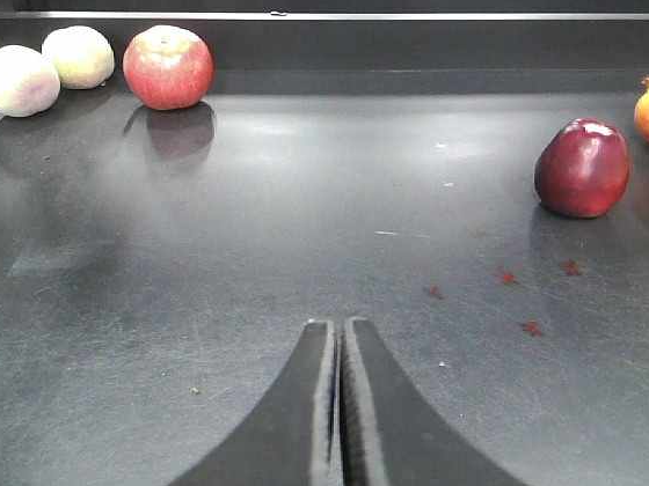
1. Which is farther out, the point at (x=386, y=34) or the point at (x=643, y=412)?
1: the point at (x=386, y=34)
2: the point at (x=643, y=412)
1: the point at (x=386, y=34)
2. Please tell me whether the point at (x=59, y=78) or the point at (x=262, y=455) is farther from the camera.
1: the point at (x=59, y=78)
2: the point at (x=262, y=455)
1: the point at (x=59, y=78)
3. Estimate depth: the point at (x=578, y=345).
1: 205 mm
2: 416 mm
2: 416 mm
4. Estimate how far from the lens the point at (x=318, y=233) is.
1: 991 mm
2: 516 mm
2: 516 mm
